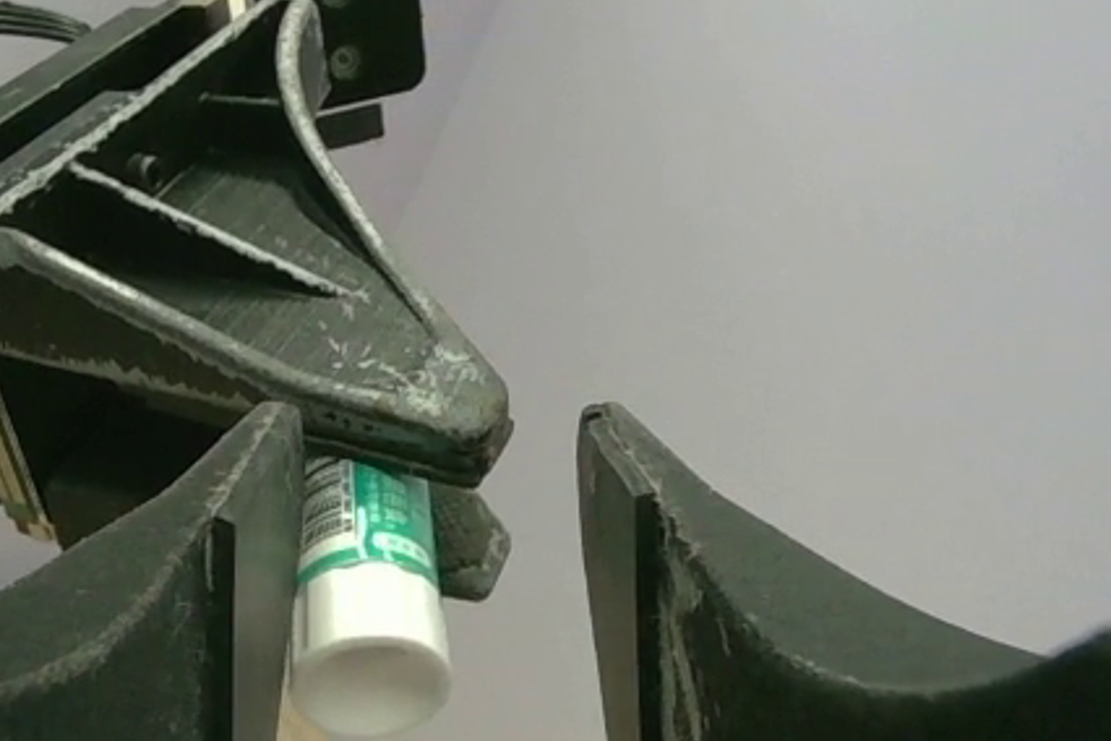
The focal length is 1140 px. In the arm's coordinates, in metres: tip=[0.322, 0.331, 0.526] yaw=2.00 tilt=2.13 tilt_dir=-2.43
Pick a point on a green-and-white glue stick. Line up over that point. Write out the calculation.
Green-and-white glue stick: at (371, 590)
Where the gripper would land: (439, 505)
Error right in the image ≈ -0.004 m
Error up in the image ≈ -0.014 m
Image right, in the arm's axes = (cos(yaw), sin(yaw)) = (cos(2.00), sin(2.00)) = (-0.416, 0.909)
Image up, in the arm's axes = (-sin(yaw), cos(yaw)) = (-0.909, -0.416)
Move = error right × image right + error up × image up = -0.004 × (-0.416, 0.909) + (-0.014) × (-0.909, -0.416) = (0.014, 0.002) m
New position = tip + move = (0.322, 0.331) + (0.014, 0.002) = (0.336, 0.333) m
Length of the move = √(0.014² + 0.002²) = 0.014 m
Lined up already (within 0.02 m)? 0.014 < 0.02, so yes
